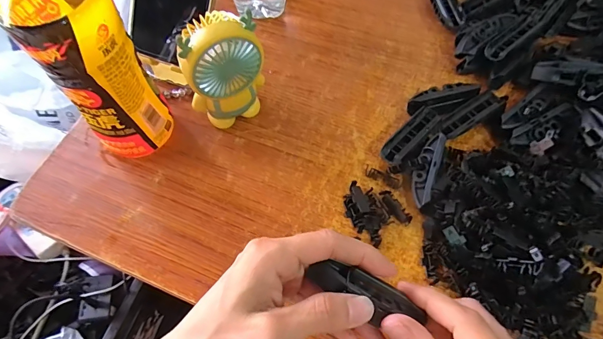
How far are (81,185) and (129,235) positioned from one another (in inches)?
3.01

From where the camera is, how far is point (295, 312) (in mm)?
174

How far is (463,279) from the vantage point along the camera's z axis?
0.274 metres

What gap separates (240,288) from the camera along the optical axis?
17.7cm

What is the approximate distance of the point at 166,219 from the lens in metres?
0.316

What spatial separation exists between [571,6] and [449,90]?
18.6 centimetres

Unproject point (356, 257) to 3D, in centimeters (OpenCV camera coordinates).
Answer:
(3.0, 4.9, 19.7)

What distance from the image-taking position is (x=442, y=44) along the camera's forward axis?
41.5 centimetres

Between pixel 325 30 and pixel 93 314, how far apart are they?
1.727 ft

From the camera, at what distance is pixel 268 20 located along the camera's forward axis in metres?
0.446

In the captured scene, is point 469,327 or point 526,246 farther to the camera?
point 526,246

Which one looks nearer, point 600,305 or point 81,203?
point 600,305

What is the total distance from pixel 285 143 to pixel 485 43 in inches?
8.81

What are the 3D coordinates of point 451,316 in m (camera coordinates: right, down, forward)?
(0.077, 0.077, 0.186)

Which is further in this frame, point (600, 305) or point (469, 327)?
point (600, 305)

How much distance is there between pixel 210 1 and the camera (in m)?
0.331

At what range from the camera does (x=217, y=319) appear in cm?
17.3

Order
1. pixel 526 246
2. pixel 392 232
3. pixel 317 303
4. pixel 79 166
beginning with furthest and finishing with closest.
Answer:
pixel 79 166, pixel 392 232, pixel 526 246, pixel 317 303

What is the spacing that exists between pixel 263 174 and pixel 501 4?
31.8 centimetres

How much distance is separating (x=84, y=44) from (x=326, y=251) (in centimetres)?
20.5

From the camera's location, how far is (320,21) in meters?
0.443

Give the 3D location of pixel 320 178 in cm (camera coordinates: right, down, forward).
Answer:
(1.7, 0.9, 33.5)

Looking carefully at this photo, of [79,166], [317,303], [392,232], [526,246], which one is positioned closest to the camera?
[317,303]
